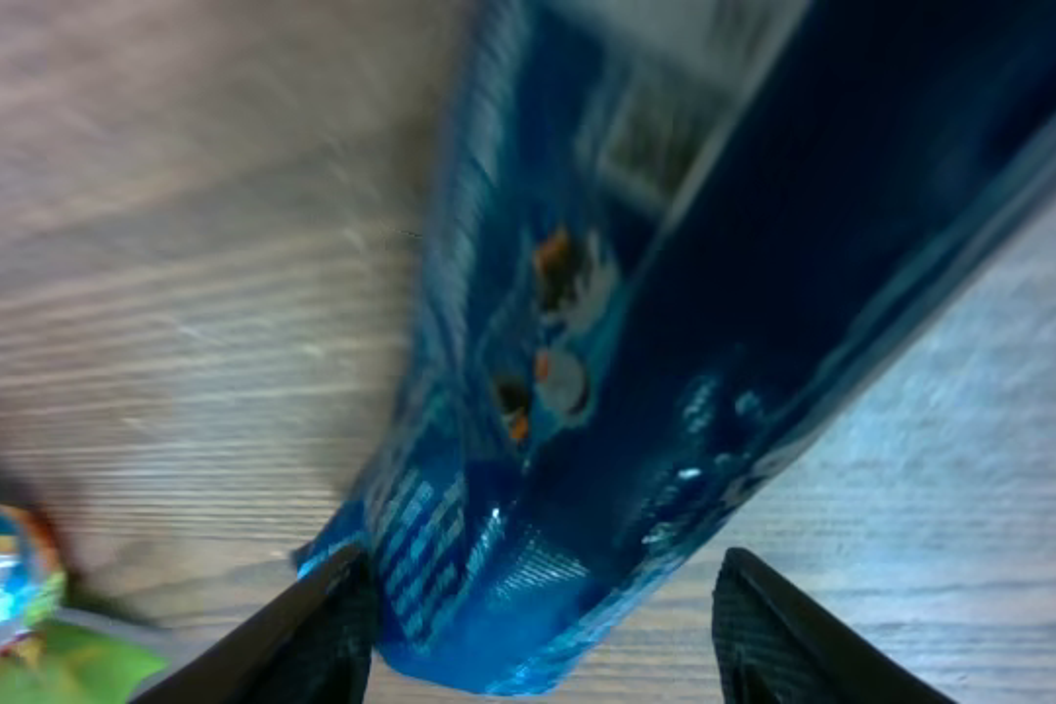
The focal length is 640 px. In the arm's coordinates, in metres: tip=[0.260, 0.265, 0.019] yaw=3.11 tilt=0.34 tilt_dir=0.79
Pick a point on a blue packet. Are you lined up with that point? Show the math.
Blue packet: pixel (746, 169)
Where the gripper would land: (578, 447)
Gap right in the image ~ 0.018 m
Gap up in the image ~ 0.059 m
Image right, in the arm's axes = (cos(yaw), sin(yaw)) = (cos(3.11), sin(3.11)) = (-1.000, 0.032)
Image up, in the arm's axes = (-sin(yaw), cos(yaw)) = (-0.032, -1.000)
Move = gap right * image right + gap up * image up = 0.018 * (-1.000, 0.032) + 0.059 * (-0.032, -1.000) = (-0.020, -0.058) m
Target = tip + move = (0.260, 0.265) + (-0.020, -0.058) = (0.240, 0.207) m
Distance to move = sqrt((-0.020)**2 + (-0.058)**2) = 0.061 m
Lined up (within 0.02 m)? 0.061 >= 0.02, so no
